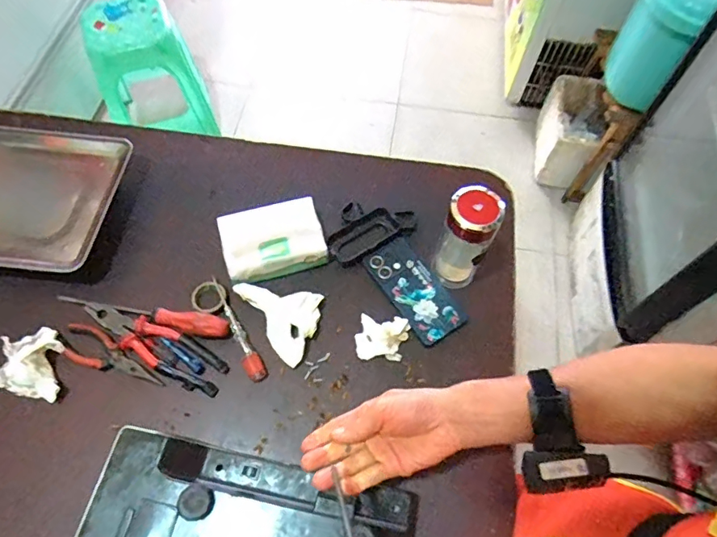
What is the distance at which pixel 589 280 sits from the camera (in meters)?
1.396

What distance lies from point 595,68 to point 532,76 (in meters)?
0.203

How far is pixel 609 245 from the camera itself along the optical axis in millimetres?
1306

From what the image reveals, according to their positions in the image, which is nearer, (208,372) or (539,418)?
(539,418)

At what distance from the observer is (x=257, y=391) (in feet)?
2.055

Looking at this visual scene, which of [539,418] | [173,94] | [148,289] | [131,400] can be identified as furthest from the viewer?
[173,94]

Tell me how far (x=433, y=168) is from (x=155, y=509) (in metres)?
0.623

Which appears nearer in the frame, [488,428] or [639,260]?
[488,428]

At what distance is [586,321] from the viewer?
1.394m

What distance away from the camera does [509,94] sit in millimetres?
1823

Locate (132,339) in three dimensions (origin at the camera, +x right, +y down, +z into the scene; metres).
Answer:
(-0.301, 0.094, 0.639)

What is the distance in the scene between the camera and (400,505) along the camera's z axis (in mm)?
525

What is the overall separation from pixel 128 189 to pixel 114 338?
240 mm

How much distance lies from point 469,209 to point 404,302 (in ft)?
0.559

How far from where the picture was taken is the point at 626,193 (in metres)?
1.358

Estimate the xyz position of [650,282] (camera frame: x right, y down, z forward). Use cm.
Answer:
(76.6, 3.7, 126.2)

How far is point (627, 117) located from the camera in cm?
138.7

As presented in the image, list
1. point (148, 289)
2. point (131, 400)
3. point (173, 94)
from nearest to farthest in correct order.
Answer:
point (131, 400)
point (148, 289)
point (173, 94)

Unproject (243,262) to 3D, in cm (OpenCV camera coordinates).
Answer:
(-15.9, -0.8, 66.5)

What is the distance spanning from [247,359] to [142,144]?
41.0 cm

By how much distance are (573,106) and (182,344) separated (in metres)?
1.579

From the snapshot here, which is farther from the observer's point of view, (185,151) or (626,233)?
(626,233)

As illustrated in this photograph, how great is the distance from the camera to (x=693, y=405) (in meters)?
0.389
